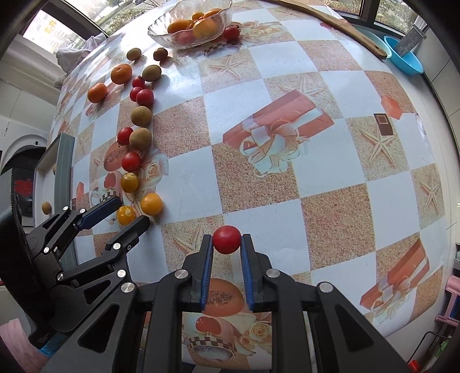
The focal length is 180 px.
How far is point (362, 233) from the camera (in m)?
0.12
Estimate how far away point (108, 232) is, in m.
0.19
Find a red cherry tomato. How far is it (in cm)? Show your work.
Location: (227, 236)
Opposite edges: (226, 225), (226, 254)
Apparent size = 254 - 225 = 29 px
Physical size ≈ 2.0 cm
Distance from the camera = focal length * physical size / apparent size = 180 * 2.0 / 29 = 12.4 cm
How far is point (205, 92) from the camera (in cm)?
16.7
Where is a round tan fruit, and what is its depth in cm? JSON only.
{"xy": [141, 115], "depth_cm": 16.6}
